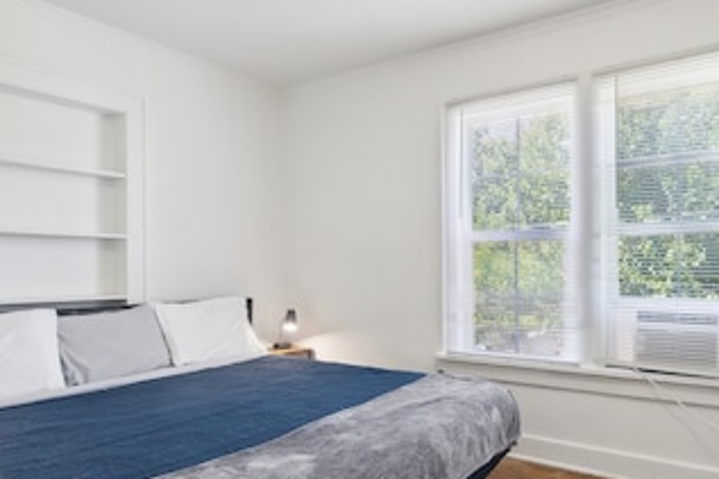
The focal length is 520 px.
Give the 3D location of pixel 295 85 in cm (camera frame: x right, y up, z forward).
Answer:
(-46, 124, 459)

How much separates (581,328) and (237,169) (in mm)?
2830

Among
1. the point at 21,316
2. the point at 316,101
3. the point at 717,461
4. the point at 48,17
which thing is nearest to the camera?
the point at 717,461

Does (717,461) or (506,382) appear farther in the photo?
(506,382)

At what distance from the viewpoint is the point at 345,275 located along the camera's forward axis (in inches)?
164

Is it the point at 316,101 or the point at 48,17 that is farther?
the point at 316,101

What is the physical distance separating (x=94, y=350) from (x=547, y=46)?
313 cm

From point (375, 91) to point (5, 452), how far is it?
10.3 feet

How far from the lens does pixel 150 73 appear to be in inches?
152

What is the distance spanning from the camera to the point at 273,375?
292cm

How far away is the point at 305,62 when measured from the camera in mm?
4097

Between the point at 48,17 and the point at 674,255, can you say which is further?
the point at 48,17

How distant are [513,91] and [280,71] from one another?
1.88m

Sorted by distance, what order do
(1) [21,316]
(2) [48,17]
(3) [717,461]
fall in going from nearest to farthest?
(3) [717,461]
(1) [21,316]
(2) [48,17]

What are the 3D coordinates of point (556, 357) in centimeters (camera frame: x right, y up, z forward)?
(125, -74, 308)

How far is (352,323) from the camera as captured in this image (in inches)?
161

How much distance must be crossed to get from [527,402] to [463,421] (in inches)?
49.5

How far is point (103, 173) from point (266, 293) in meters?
1.47

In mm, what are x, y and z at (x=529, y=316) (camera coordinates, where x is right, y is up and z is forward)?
(1118, -505, 3216)

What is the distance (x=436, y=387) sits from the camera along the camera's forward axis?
248 cm

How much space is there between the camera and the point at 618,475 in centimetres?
271

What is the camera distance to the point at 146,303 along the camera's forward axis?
3.64 metres

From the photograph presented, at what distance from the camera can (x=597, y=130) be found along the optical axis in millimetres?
2954
